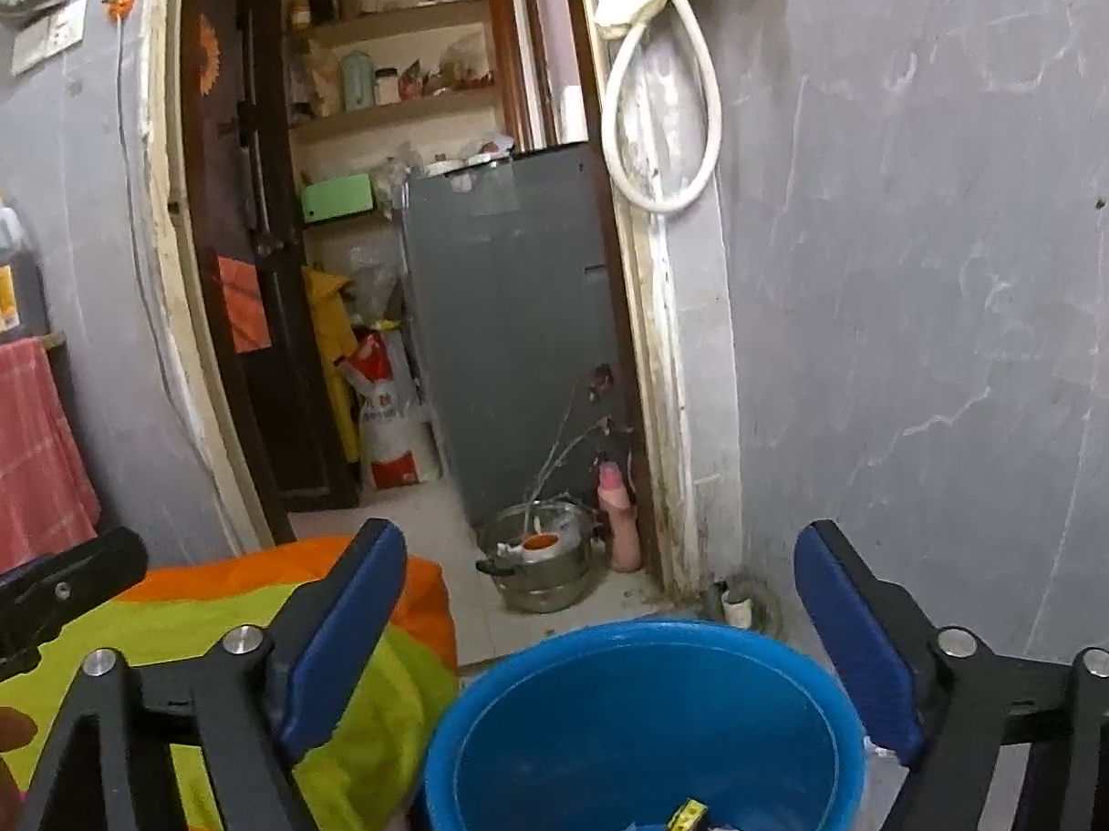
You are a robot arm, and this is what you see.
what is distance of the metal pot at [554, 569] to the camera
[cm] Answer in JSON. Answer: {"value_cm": 101.4}
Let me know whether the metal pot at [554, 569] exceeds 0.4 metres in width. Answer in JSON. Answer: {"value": false}
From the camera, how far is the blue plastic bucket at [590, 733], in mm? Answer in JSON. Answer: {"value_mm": 402}
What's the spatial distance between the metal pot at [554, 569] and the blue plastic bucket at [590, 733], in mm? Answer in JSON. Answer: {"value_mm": 619}
